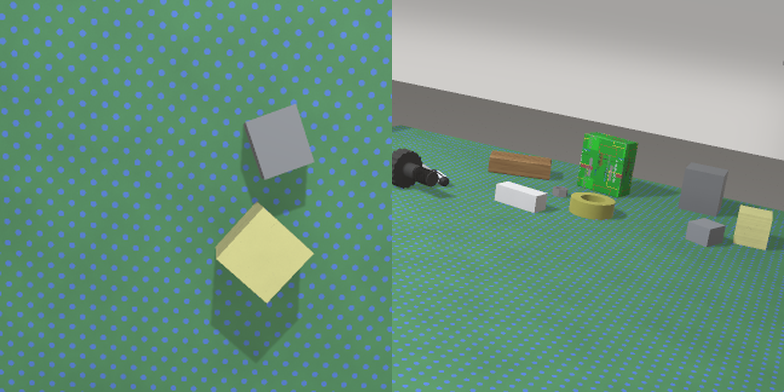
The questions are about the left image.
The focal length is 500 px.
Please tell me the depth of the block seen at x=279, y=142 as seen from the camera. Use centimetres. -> 29.9 centimetres
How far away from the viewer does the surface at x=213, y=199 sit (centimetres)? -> 32.5 centimetres
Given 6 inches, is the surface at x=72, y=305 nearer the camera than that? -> No
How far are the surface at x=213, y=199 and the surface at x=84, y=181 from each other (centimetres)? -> 8.4 centimetres
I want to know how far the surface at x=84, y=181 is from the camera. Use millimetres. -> 327 millimetres
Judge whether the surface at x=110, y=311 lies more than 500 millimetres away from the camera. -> No
